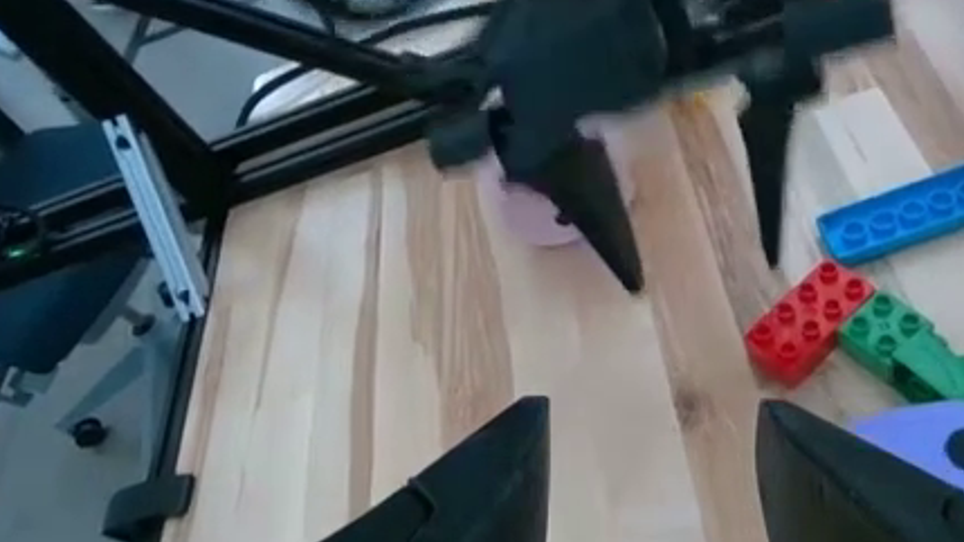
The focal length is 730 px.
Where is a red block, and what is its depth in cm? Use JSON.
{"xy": [794, 331], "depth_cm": 36.6}
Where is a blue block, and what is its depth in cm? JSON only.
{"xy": [962, 196], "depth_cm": 38.4}
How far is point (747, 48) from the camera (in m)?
0.257
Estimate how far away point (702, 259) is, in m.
0.430
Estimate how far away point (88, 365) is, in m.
1.638
